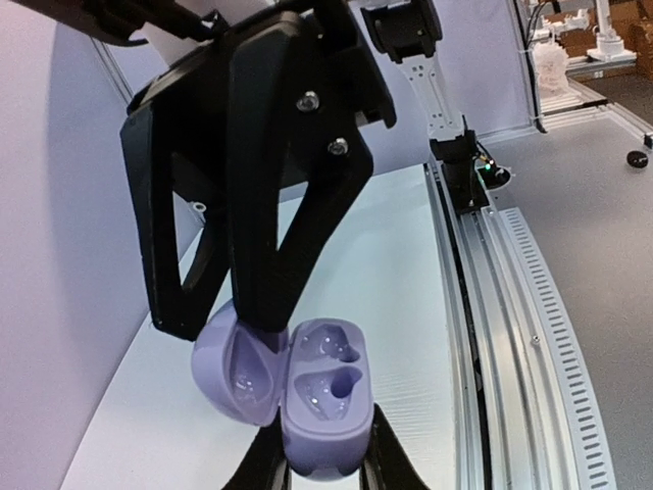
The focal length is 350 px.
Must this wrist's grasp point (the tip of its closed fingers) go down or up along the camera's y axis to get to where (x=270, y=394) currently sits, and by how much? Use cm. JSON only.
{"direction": "up", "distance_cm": 1.7}

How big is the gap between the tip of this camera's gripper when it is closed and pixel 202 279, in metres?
0.06

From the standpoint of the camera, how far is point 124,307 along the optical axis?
744mm

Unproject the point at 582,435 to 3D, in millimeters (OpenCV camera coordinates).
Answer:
(271, 204, 254)

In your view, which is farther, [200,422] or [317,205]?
[200,422]

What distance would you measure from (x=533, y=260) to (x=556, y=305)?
9.3 centimetres

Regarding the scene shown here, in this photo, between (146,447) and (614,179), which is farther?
(614,179)

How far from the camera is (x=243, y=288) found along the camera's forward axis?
0.260 ft

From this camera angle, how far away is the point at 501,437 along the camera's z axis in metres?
0.30

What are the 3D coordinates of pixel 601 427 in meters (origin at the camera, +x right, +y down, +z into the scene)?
(0.293, 0.197, 0.248)

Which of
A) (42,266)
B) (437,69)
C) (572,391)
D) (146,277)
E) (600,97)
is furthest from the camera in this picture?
(600,97)

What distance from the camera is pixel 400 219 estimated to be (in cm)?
68.2

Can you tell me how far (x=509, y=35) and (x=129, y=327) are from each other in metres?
1.14

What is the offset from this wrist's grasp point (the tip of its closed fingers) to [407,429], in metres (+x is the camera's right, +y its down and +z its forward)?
(0.098, 0.167, 0.264)

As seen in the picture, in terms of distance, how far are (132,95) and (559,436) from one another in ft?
3.89

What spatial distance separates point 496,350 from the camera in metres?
0.39

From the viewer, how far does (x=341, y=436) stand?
61mm

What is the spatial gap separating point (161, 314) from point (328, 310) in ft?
1.60

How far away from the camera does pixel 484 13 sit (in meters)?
0.62

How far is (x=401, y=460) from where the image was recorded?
6.5 centimetres

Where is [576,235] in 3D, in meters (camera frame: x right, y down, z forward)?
(0.405, -0.009, 0.455)

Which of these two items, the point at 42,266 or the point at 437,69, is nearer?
the point at 437,69

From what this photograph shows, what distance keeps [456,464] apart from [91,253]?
807 mm

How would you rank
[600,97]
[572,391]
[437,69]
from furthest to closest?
[600,97] > [437,69] > [572,391]

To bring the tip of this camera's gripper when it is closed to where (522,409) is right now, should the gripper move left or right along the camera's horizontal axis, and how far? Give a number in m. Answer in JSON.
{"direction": "right", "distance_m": 0.221}

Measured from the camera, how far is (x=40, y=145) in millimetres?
581

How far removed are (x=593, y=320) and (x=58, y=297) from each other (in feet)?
3.05
